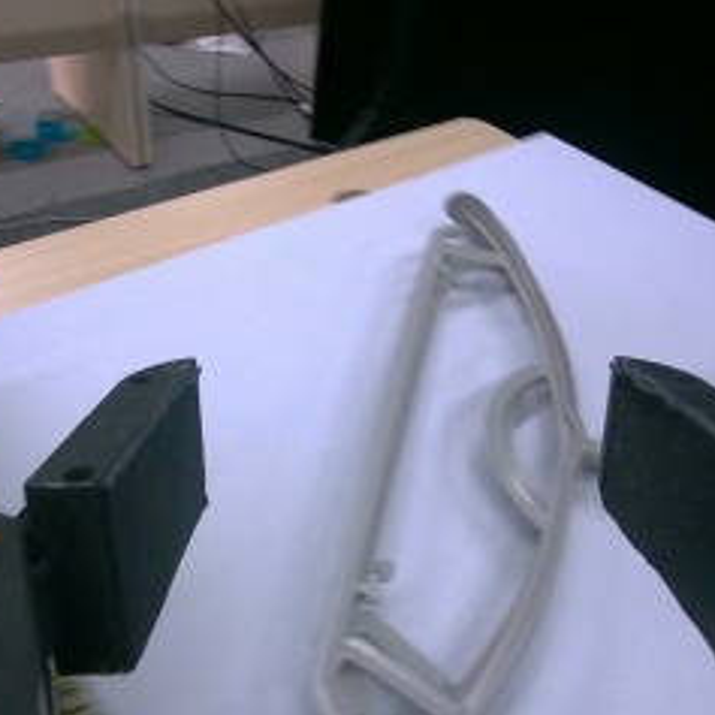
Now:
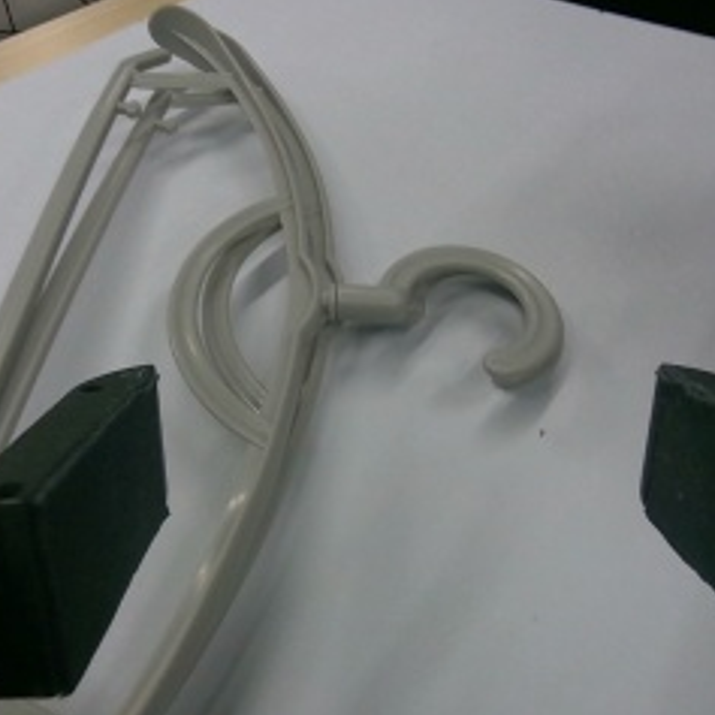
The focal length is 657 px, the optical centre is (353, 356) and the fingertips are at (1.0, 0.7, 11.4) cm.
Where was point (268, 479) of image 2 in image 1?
[552, 553]
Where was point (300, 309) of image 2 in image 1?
[567, 451]
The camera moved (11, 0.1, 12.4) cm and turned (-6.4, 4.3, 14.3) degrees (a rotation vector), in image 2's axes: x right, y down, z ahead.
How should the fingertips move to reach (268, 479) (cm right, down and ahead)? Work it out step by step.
Match in image 1: (552, 553)
Lens distortion: small
With the camera's turn undone = (552, 553) rotated by (6.4, -4.3, -14.3) degrees = (527, 426)
Disparity in x = 527 - 268 = 259 px
Pixels from centre = 527 - 353 = 174 px
Depth = (focal length * move right - pixels from centre * move ahead) / disparity = (657 * 11 - 174 * 12.4) / 259 = (7227 - 2157.6) / 259 = 5069.4 / 259 = 19.6 cm
Right of the camera = (x - centre x) * depth / focal length = (268 - 353) * 19.6 / 657 = -2.5 cm
Down from the camera = (y - centre y) * depth / focal length = (479 - 356) * 19.6 / 657 = 3.7 cm
From the fingertips = (right, down, depth) - fingertips = (-2.5, 3.7, 19.6) - (1.0, 0.7, 11.4) = (-3.5, 3.0, 8.2) cm
Is that point where the fingertips would close? no
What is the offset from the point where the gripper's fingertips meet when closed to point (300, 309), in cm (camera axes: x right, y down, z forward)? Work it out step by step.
Match in image 1: (567, 451)
Lens distortion: small
With the camera's turn undone = (567, 451) rotated by (6.4, -4.3, -14.3) degrees = (520, 328)
Disparity in x = 520 - 300 = 220 px
Pixels from centre = 520 - 353 = 167 px
Depth = (focal length * move right - pixels from centre * move ahead) / disparity = (657 * 11 - 167 * 12.4) / 220 = (7227 - 2070.8) / 220 = 5156.2 / 220 = 23.4 cm
Right of the camera = (x - centre x) * depth / focal length = (300 - 353) * 23.4 / 657 = -1.9 cm
Down from the camera = (y - centre y) * depth / focal length = (309 - 356) * 23.4 / 657 = -1.7 cm
From the fingertips = (right, down, depth) - fingertips = (-1.9, -1.7, 23.4) - (1.0, 0.7, 11.4) = (-2.9, -2.4, 12.0) cm
Is that point where the fingertips would close? no
